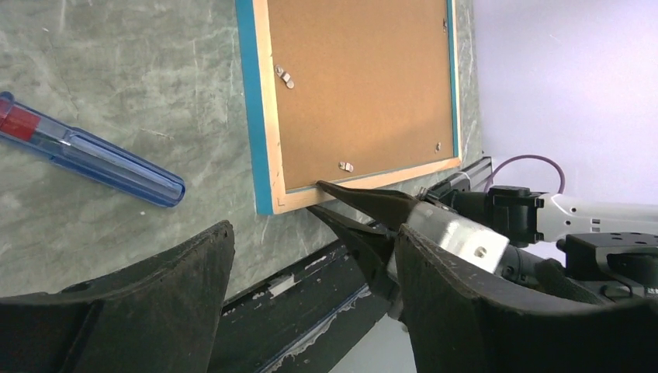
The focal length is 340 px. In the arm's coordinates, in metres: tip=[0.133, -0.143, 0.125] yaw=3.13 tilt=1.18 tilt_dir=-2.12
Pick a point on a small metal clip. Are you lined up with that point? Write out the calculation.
Small metal clip: at (282, 73)
Where the gripper would land, going straight down: (180, 216)
Gap right in the image ≈ 0.077 m
Gap up in the image ≈ 0.118 m
Image right, in the arm's axes = (cos(yaw), sin(yaw)) = (cos(3.13), sin(3.13)) = (-1.000, 0.012)
Image up, in the arm's axes = (-sin(yaw), cos(yaw)) = (-0.012, -1.000)
Move = gap right * image right + gap up * image up = 0.077 * (-1.000, 0.012) + 0.118 * (-0.012, -1.000) = (-0.078, -0.117) m
New position = tip + move = (0.133, -0.143) + (-0.078, -0.117) = (0.055, -0.260) m
Distance to move = sqrt((-0.078)^2 + (-0.117)^2) = 0.141 m
Lined up (within 0.02 m)? 0.141 >= 0.02, so no
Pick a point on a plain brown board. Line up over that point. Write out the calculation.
Plain brown board: at (359, 50)
Where the gripper would land, going straight down: (180, 216)
Gap right in the image ≈ 0.191 m
Gap up in the image ≈ 0.179 m
Image right, in the arm's axes = (cos(yaw), sin(yaw)) = (cos(3.13), sin(3.13)) = (-1.000, 0.012)
Image up, in the arm's axes = (-sin(yaw), cos(yaw)) = (-0.012, -1.000)
Move = gap right * image right + gap up * image up = 0.191 * (-1.000, 0.012) + 0.179 * (-0.012, -1.000) = (-0.193, -0.177) m
New position = tip + move = (0.133, -0.143) + (-0.193, -0.177) = (-0.060, -0.320) m
Distance to move = sqrt((-0.193)^2 + (-0.177)^2) = 0.262 m
Lined up already (within 0.02 m)? 0.262 >= 0.02, so no
